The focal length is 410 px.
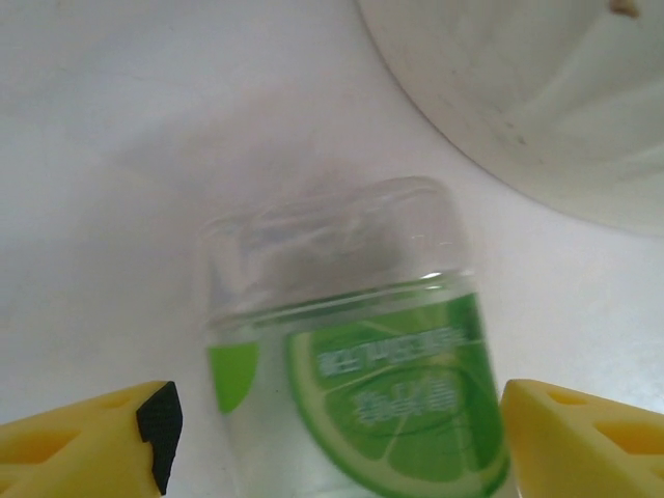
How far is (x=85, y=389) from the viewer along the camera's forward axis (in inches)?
5.02

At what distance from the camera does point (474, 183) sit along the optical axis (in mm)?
126

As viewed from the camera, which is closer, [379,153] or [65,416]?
[65,416]

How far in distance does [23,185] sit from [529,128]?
0.157 m

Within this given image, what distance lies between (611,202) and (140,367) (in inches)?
5.90

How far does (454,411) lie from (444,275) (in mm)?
60

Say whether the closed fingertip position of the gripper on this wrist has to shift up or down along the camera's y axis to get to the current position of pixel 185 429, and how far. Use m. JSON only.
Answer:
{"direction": "down", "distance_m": 0.021}

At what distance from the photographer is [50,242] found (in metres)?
0.129

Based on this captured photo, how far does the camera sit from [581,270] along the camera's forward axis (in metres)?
0.124

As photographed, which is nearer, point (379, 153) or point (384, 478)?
point (384, 478)

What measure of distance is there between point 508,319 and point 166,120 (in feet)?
0.406

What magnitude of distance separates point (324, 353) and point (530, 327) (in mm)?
82

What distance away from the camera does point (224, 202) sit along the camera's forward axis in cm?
12.8

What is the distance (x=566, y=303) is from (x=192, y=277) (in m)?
0.116

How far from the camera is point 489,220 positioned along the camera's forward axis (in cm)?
12.5

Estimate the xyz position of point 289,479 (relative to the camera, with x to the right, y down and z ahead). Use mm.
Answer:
(-7, 40, 70)

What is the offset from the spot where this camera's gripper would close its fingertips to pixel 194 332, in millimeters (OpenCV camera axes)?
(-45, -9, 33)

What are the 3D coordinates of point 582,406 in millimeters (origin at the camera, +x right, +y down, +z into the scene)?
(46, 29, 75)

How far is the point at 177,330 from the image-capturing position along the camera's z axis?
0.127m

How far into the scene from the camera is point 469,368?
71 millimetres

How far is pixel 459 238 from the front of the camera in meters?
0.125

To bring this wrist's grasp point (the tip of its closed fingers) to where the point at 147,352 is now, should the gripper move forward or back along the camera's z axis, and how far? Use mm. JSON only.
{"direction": "forward", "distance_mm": 34}

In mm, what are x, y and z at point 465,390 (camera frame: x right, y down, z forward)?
(23, 25, 70)

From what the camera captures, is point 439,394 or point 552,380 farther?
point 552,380

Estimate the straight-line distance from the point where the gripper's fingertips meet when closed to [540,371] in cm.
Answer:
6.9
